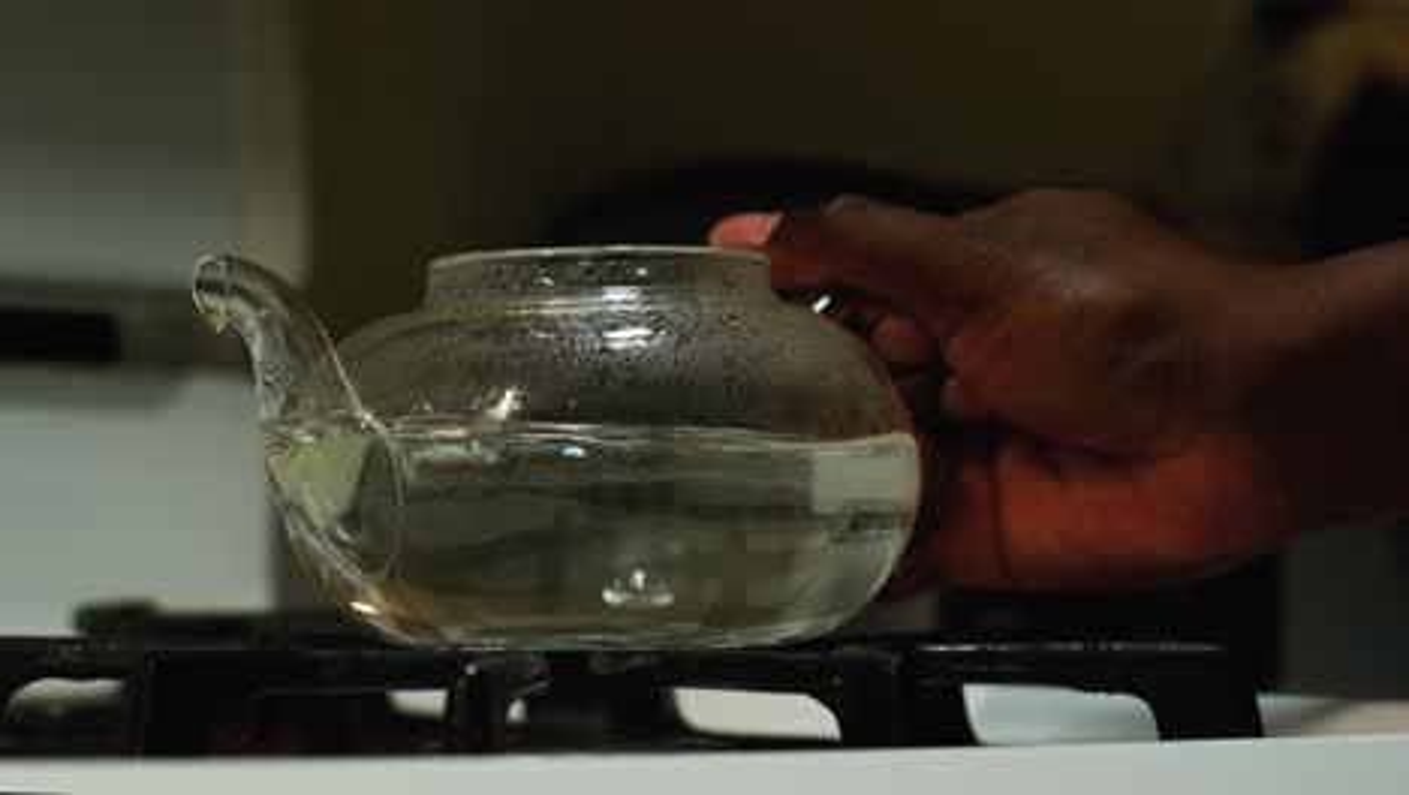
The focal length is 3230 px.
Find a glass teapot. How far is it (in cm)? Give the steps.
Position in the image: (579, 453)
Opposite edges: (260, 417), (916, 489)
Size in pixels = sqrt((916 - 260)^2 + (489 - 417)^2) = 660 px
True size: about 14.5 cm
Depth = focal length * true size / size in pixels = 3230 * 14.5 / 660 = 71.0 cm
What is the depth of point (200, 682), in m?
0.69
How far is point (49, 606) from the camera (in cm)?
99.5
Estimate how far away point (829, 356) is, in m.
0.74
